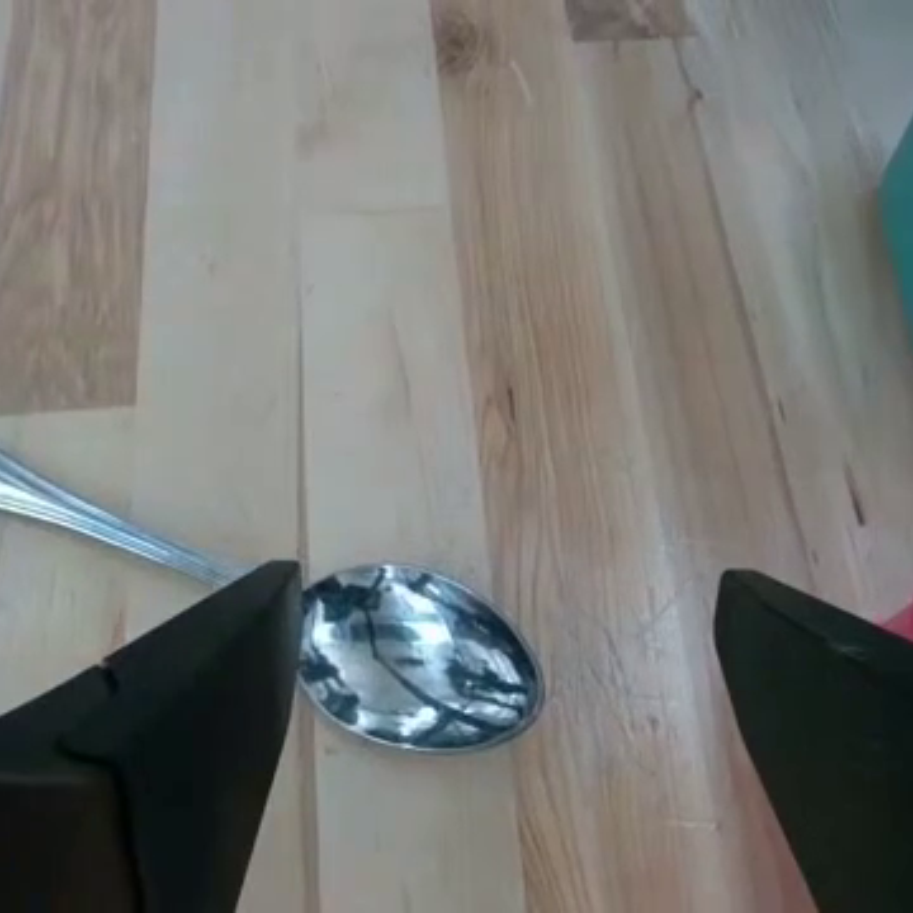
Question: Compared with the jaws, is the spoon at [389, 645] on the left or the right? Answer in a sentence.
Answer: Relative to my fingers, the spoon at [389, 645] is on my left.

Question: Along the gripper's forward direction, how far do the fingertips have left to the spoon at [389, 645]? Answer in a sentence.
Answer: The fingertips would come level with the spoon at [389, 645] after a forward move of 5.7 centimetres.

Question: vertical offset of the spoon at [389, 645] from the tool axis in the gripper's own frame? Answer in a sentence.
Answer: The up/down move of the end effector in its own frame that lines it up with the spoon at [389, 645] is 4.5 centimetres down.

